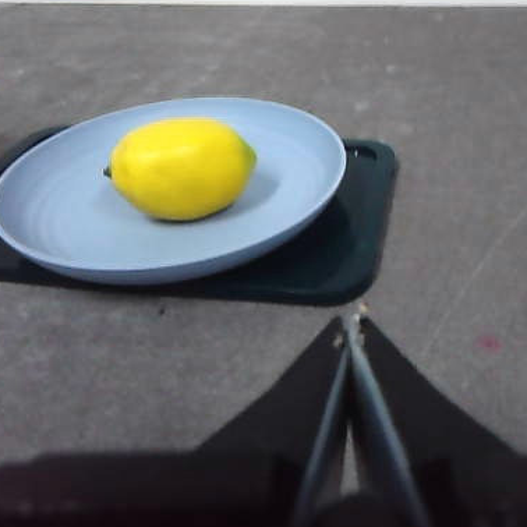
**Question:** Planning a pinch grasp: is the lemon narrower than the 100 millimeters finger gap?
**Answer:** yes

**Question:** Check which of the plate and the lemon is farther from the camera. Reply in plain English.
**Answer:** It's the plate.

**Question:** Estimate the true distance between the plate at (297, 179) and the lemon at (180, 166). Measure in millimeters. Reply in plain English.
**Answer:** Estimated: 81 millimeters.

